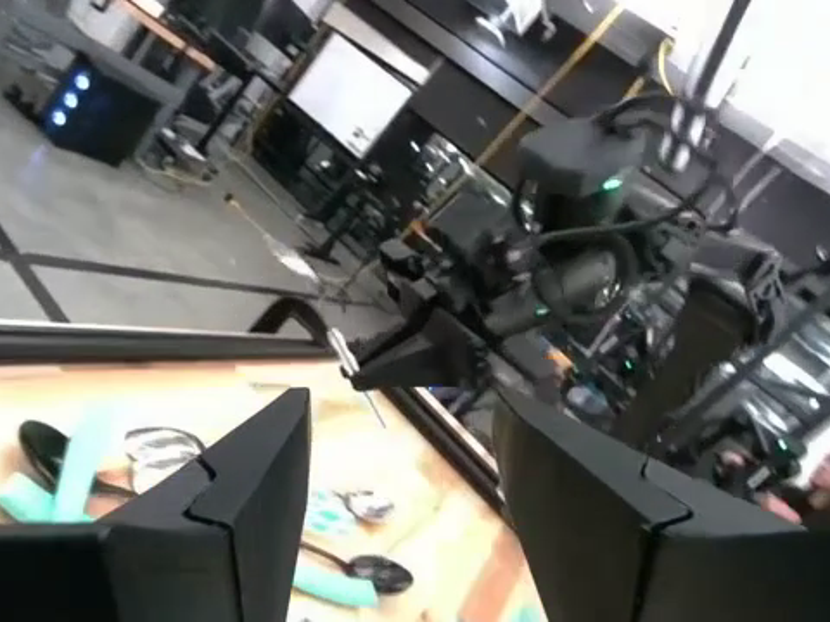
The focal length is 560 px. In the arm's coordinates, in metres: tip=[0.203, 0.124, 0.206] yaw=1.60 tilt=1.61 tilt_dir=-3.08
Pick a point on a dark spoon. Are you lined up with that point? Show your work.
Dark spoon: at (44, 443)
Spot straight below the gripper: below the image
Error right in the image ~ -0.073 m
Error up in the image ~ 0.174 m
Image right, in the arm's axes = (cos(yaw), sin(yaw)) = (cos(1.60), sin(1.60)) = (-0.029, 1.000)
Image up, in the arm's axes = (-sin(yaw), cos(yaw)) = (-1.000, -0.029)
Move = error right * image right + error up * image up = -0.073 * (-0.029, 1.000) + 0.174 * (-1.000, -0.029) = (-0.172, -0.078) m
Target = tip + move = (0.203, 0.124) + (-0.172, -0.078) = (0.031, 0.046) m
Distance to move = sqrt((-0.172)**2 + (-0.078)**2) = 0.189 m
Lined up (within 0.02 m)? 0.189 >= 0.02, so no
